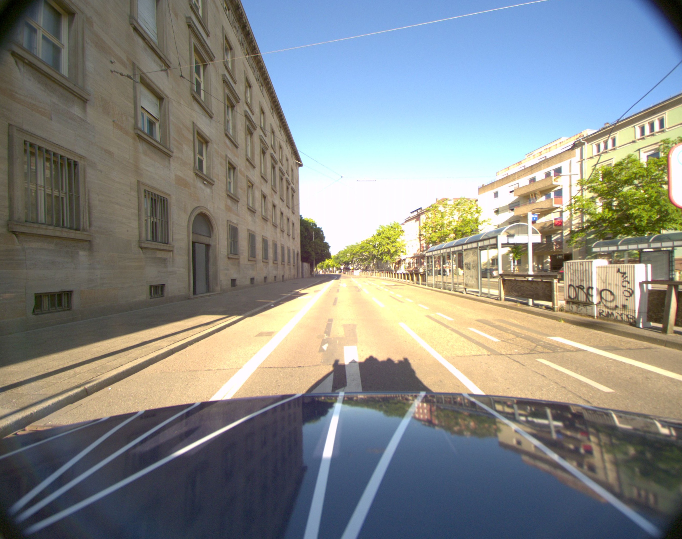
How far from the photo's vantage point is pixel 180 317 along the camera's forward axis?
825 centimetres

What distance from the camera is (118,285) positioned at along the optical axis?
7.92m

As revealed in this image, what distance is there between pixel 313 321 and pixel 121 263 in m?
6.74

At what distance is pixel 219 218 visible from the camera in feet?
47.1

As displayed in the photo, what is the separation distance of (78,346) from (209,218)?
30.9ft

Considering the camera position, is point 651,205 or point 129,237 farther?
point 651,205

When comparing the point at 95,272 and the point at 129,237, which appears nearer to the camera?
the point at 95,272

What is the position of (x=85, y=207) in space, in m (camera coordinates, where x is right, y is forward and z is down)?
(-7.46, 6.96, -1.87)

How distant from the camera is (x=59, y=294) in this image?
627 centimetres

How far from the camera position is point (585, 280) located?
6.04 meters

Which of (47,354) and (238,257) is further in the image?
(238,257)

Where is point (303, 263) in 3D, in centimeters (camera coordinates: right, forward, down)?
(-785, 4855, -167)

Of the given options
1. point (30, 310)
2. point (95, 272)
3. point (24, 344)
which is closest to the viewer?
point (24, 344)

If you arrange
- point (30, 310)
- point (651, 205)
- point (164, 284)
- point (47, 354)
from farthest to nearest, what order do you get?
point (651, 205), point (164, 284), point (30, 310), point (47, 354)

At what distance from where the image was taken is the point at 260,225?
70.4 ft

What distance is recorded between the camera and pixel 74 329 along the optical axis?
6.37m

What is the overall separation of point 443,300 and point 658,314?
7087 millimetres

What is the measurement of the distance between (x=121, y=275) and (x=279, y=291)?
1051 centimetres

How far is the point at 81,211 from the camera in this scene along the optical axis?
22.3ft

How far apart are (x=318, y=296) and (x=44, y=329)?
10740 mm

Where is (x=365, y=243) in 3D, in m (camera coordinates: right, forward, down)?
(7.69, 79.69, -9.38)

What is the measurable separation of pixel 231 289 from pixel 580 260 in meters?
37.7

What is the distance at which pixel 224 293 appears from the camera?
14.8 m
